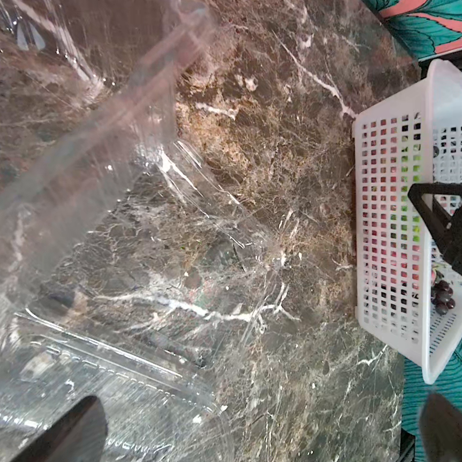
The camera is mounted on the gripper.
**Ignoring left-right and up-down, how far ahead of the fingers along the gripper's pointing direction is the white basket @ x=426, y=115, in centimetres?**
29.0 cm

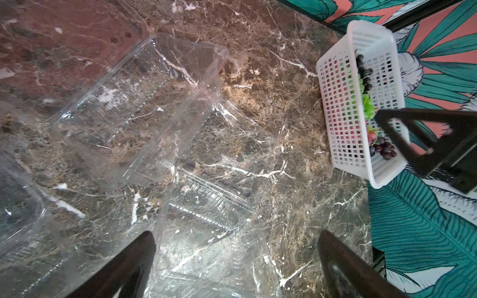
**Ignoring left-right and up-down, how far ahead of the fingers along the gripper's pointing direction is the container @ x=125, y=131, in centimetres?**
14.8 cm

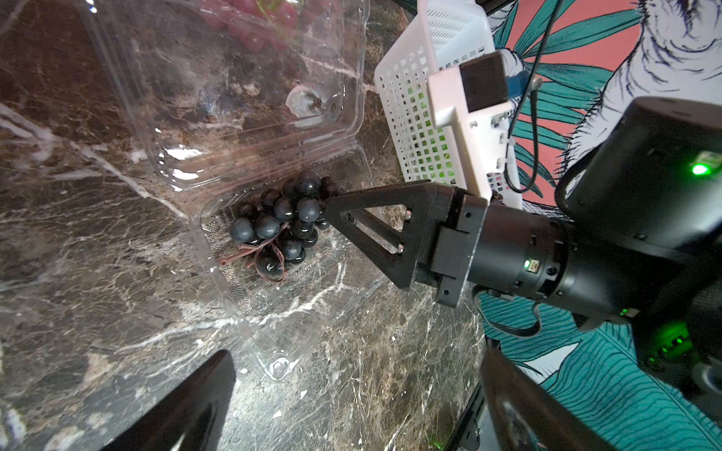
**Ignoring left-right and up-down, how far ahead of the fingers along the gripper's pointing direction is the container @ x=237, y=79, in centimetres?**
19.3 cm

